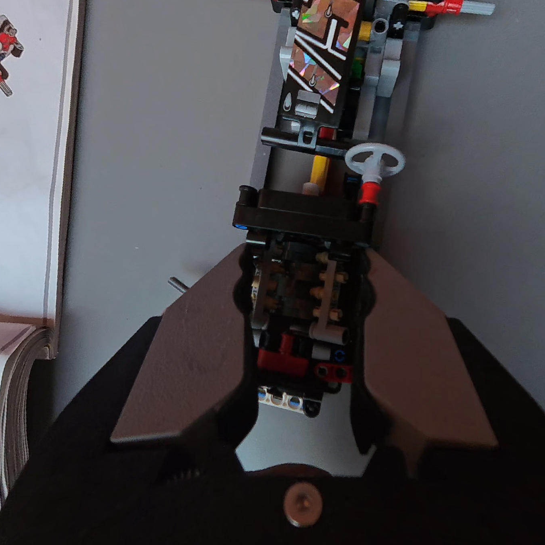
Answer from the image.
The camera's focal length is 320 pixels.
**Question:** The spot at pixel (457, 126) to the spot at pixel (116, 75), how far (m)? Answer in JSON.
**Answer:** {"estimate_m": 0.195}

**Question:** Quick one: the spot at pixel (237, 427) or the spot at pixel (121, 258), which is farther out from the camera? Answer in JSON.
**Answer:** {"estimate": "spot at pixel (121, 258)"}

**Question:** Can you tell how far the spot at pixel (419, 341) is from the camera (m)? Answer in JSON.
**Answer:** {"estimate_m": 0.080}

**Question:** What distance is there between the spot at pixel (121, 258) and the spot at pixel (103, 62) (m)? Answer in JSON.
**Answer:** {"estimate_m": 0.117}

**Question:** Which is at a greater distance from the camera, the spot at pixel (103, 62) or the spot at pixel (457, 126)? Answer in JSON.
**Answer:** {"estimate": "spot at pixel (103, 62)"}

